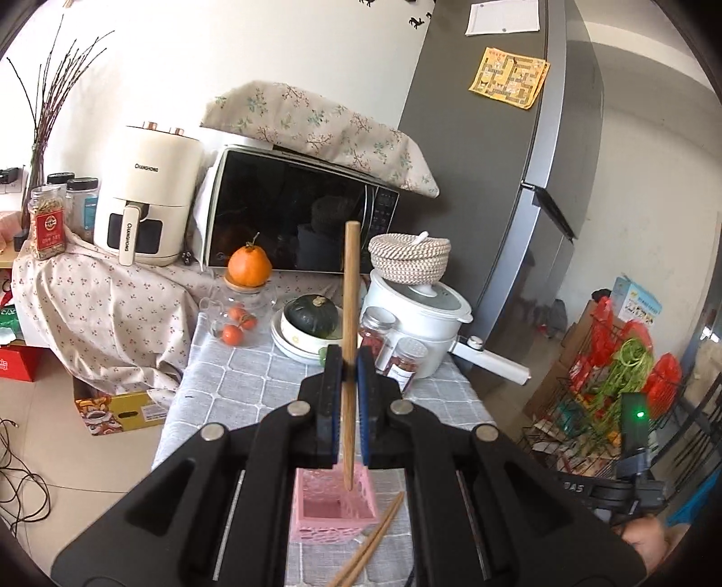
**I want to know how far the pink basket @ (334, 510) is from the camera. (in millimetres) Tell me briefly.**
The pink basket @ (334, 510) has a depth from the camera of 260 millimetres.

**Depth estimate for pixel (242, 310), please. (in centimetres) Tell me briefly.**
The range from the camera to pixel (242, 310) is 57.4 centimetres.

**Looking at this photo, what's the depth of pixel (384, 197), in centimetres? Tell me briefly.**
Measured from the camera, pixel (384, 197) is 67.7 centimetres away.

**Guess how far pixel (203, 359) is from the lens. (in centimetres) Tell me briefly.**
From the viewpoint of this photo, pixel (203, 359) is 44.1 centimetres away.

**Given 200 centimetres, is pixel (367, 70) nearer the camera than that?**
yes

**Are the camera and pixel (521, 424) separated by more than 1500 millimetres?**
no

